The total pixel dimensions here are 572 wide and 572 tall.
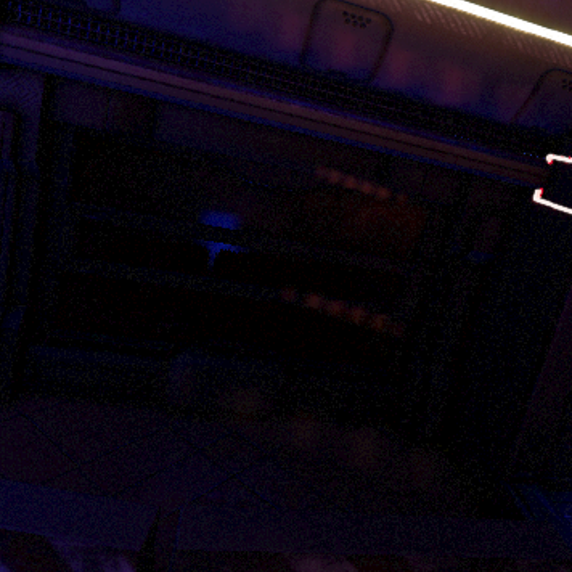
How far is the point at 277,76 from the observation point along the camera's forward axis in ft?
13.3

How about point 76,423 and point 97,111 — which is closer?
point 97,111

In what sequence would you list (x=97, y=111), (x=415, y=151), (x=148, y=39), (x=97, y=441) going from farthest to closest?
(x=97, y=441) → (x=97, y=111) → (x=415, y=151) → (x=148, y=39)

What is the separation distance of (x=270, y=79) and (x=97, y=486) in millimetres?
3505

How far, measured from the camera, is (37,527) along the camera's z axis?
2908 millimetres

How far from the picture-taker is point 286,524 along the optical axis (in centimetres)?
316

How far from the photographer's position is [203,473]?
4.77 metres

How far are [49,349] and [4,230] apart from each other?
1267mm

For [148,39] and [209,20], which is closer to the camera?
[209,20]

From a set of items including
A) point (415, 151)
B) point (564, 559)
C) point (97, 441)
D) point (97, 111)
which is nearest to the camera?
point (564, 559)

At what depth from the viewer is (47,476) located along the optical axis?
4.47m

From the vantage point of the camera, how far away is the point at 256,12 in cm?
354

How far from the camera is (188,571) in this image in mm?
2969

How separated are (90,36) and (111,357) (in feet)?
9.82

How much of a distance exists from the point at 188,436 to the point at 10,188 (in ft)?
8.86

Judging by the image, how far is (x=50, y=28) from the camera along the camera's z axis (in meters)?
3.86

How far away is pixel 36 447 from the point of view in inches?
187

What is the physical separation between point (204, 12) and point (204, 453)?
3733 mm

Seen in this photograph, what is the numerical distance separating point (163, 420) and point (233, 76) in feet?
10.9

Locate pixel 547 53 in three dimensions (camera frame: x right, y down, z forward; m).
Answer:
(2.07, -1.84, 3.67)

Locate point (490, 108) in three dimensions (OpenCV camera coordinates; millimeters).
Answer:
(1743, -1511, 4029)

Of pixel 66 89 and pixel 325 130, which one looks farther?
pixel 66 89

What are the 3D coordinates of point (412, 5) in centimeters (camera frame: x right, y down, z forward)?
(93, -207, 350)
